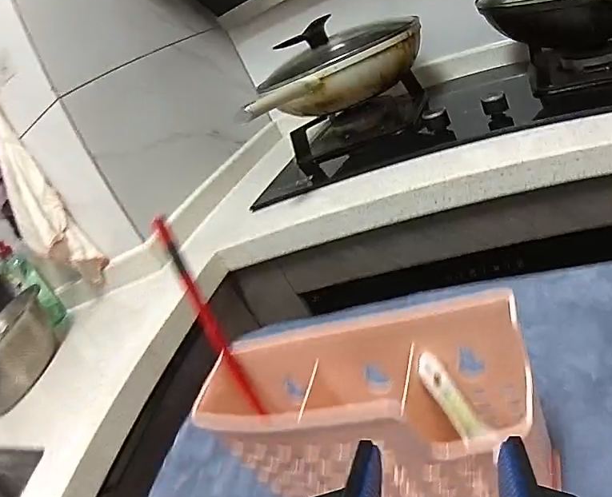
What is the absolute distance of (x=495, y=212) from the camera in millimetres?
597

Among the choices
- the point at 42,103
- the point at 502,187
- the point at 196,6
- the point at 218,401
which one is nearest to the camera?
the point at 218,401

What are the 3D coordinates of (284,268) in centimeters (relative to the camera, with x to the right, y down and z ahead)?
(-3.3, 2.9, 76.1)

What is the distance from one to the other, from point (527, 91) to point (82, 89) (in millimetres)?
752

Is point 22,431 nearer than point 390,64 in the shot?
Yes

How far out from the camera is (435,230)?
2.103ft

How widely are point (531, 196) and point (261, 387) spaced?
42.5 centimetres

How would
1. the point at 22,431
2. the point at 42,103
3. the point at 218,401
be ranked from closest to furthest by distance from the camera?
the point at 218,401, the point at 22,431, the point at 42,103

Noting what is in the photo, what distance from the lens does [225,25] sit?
1.13 m

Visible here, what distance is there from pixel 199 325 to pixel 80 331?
29.6cm

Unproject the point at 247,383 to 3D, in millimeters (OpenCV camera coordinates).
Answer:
(-40, 85, 312)

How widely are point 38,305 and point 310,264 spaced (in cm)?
51.2

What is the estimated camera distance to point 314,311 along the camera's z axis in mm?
795

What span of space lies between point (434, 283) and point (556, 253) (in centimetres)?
18.0

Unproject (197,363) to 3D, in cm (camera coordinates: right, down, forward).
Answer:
(-15.9, 15.5, 68.1)

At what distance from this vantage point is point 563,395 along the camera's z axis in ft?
1.02

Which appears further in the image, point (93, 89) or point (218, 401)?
point (93, 89)

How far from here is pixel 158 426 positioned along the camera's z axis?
591 mm

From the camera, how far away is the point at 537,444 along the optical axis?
215mm

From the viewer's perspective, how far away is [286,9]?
1.11m

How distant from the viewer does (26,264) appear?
3.119 ft

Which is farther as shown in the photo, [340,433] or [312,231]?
[312,231]

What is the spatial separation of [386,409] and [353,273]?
1.713 ft
